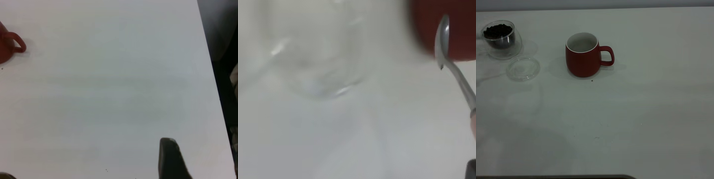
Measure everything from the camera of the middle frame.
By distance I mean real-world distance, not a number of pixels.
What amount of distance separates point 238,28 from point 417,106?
0.684 ft

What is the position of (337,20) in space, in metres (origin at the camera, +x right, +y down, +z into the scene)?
(-0.014, -0.050, 0.304)

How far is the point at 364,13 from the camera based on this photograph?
0.331 metres

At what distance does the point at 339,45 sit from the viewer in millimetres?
303

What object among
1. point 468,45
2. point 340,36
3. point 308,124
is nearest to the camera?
point 308,124

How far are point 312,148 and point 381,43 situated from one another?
0.117 meters

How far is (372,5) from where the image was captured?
0.341m

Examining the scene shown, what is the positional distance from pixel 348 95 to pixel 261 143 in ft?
0.289

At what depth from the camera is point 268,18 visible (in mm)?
251

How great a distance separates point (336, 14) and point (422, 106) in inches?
5.73

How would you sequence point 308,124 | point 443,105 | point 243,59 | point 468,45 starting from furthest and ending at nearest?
point 443,105 → point 468,45 → point 308,124 → point 243,59

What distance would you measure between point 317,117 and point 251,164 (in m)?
0.061

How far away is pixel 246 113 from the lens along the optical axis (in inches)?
9.23

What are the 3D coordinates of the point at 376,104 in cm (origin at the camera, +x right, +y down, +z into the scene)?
(1.6, 1.2, 33.9)

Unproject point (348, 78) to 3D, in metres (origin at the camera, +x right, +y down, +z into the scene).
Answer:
(-0.007, -0.008, 0.311)

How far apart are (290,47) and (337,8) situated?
58 millimetres

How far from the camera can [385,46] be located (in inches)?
13.94

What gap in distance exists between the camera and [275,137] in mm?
252

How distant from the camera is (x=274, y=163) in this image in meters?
0.249

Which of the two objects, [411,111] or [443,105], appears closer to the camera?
[411,111]

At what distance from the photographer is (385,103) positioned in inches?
13.81

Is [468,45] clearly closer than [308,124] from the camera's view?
No

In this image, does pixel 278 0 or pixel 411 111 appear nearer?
pixel 278 0
